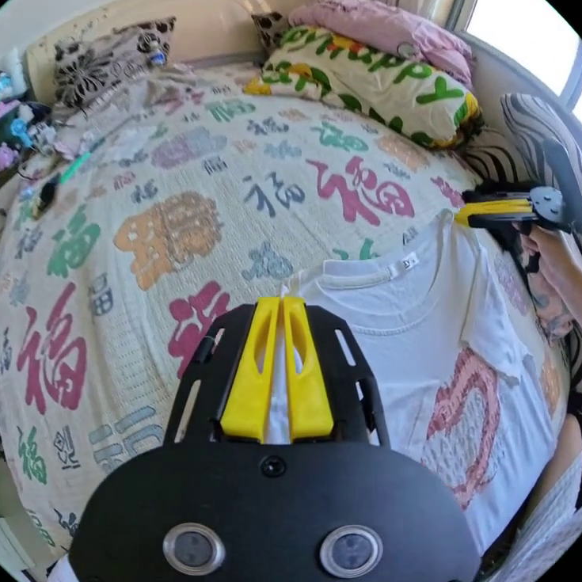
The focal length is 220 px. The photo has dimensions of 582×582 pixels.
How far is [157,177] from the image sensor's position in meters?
0.350

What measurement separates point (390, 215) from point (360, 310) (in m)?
0.195

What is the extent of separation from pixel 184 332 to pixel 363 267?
0.250 metres

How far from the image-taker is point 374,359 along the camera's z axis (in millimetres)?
260

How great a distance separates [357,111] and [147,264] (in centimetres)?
76.0

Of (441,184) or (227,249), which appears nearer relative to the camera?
(227,249)

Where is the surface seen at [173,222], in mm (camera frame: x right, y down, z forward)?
(-181, -108, 307)

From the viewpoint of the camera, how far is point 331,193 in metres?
0.363

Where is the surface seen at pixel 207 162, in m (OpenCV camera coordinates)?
(-0.160, -0.252, 0.374)

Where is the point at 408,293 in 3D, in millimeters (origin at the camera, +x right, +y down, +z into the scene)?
(176, 3, 306)

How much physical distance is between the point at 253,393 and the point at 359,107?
84.2 centimetres

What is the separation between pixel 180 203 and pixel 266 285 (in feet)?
0.692

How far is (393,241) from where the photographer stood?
333 millimetres

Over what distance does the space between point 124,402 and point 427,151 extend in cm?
90.6

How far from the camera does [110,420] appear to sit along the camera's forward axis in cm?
17.7

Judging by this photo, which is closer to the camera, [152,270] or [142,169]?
[152,270]

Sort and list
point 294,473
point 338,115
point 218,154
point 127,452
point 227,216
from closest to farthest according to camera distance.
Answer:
point 294,473 < point 127,452 < point 227,216 < point 218,154 < point 338,115

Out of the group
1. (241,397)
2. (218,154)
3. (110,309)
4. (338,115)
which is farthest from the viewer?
(338,115)

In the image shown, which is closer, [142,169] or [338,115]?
[142,169]

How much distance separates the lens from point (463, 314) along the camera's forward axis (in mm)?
308

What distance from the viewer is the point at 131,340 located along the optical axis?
21.9 centimetres

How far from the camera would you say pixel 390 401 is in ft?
0.771

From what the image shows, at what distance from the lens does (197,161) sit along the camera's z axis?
1.233 ft
